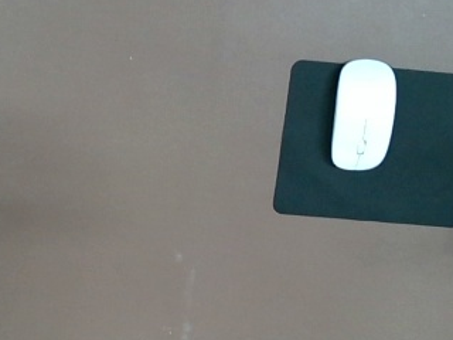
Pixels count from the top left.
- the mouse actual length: 11.0 cm
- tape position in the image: no tape in this image
